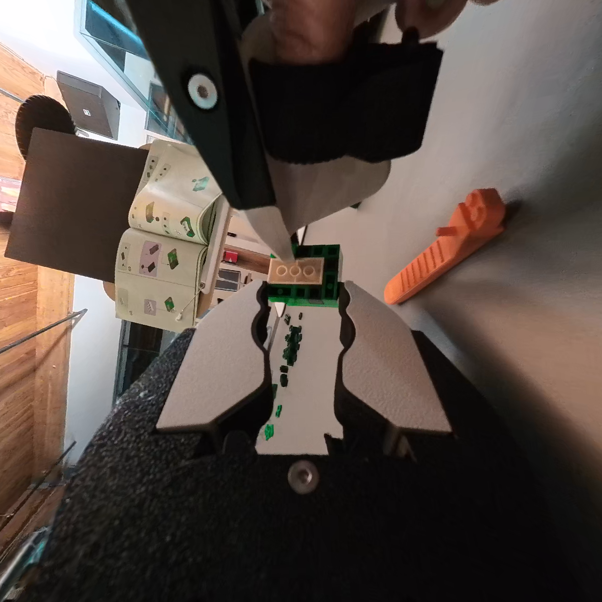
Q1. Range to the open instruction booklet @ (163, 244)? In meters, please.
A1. Its depth is about 0.497 metres.

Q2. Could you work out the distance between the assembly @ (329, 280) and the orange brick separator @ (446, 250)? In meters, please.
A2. Just about 0.056 metres.

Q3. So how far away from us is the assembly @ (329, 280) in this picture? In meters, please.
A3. That's 0.136 metres.

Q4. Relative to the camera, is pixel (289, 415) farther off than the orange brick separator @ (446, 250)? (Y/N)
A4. Y

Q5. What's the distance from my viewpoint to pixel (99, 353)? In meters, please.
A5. Looks like 3.937 metres.

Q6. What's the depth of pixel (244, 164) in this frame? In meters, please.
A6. Maybe 0.076 metres.

